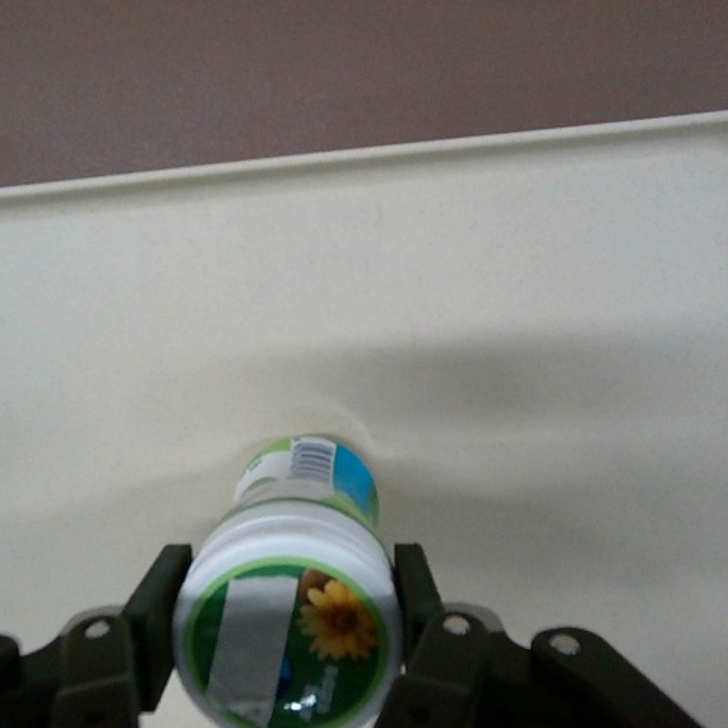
Prompt: I need the width of the orange flower. Answer in centimetres. Leave out the unit.
Response: 1.4

Prompt: In terms of depth, which comes first from the camera: the tray or the orange flower?
Response: orange flower

Prompt: For the log: distance between the tray near x=552, y=325 and the orange flower near x=340, y=622? Answer in centimetres. Leave out the unit.
Response: 13.2

